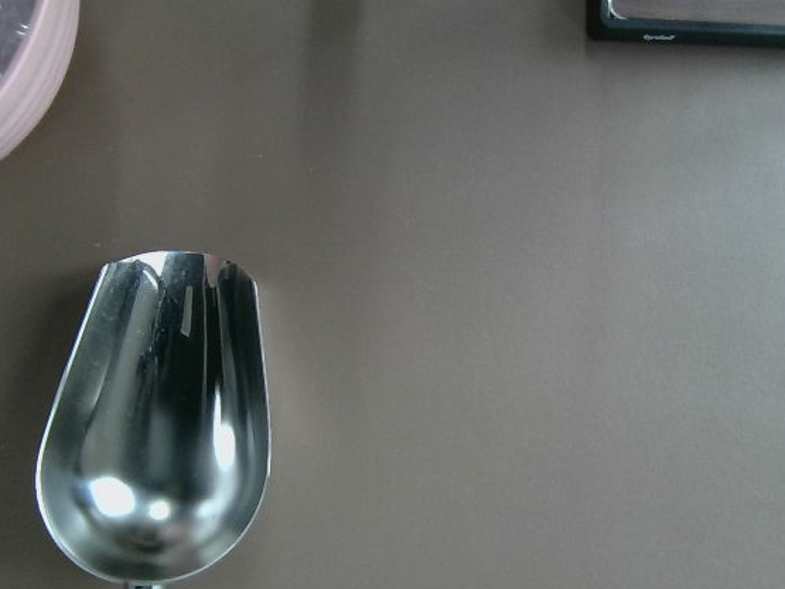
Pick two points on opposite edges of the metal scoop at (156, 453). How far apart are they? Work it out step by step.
Physical size: about 14.7 cm
Edges: (118, 580), (216, 258)
Size in pixels = sqrt((216 - 118)^2 + (580 - 258)^2) = 337 px
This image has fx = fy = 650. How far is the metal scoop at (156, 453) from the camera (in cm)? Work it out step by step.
Depth = focal length * physical size / size in pixels = 650 * 14.7 / 337 = 28.4 cm
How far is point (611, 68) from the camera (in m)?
0.335
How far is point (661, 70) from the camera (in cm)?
33.7
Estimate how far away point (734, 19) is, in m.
0.332
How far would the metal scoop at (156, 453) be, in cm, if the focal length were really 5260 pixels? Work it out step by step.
Depth = focal length * physical size / size in pixels = 5260 * 14.7 / 337 = 229.4 cm
